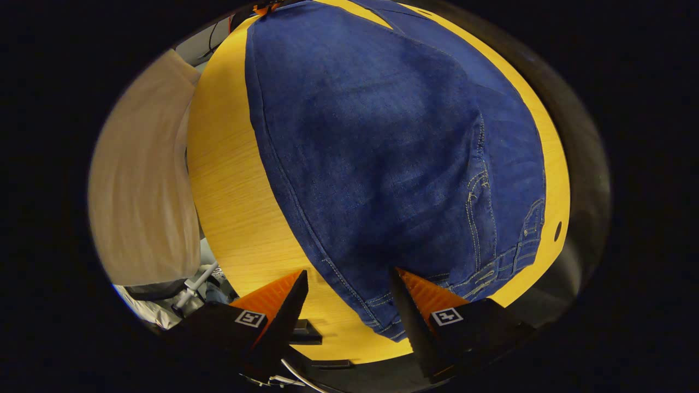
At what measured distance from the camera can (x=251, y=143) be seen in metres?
0.13

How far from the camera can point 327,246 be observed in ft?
0.45

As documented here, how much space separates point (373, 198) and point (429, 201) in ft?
0.16

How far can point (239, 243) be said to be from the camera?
0.14 m

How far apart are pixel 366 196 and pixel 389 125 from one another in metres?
0.07

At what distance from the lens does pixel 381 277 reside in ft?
0.46

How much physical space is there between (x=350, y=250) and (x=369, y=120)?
119mm

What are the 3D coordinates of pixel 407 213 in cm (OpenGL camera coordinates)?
(4.6, -1.2, -13.6)

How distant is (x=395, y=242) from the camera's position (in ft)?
0.45

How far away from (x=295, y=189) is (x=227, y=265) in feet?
0.43

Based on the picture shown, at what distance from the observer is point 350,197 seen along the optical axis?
13.3 cm

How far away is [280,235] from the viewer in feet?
0.46

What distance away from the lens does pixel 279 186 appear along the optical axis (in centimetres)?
13.2

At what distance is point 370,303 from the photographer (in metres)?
0.14

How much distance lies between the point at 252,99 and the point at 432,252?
9.23 inches

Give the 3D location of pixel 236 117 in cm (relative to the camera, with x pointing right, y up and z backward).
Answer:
(-11.1, 9.1, -12.3)

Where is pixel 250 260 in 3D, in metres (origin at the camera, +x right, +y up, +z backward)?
(-0.099, -0.067, -0.144)

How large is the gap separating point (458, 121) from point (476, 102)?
53mm
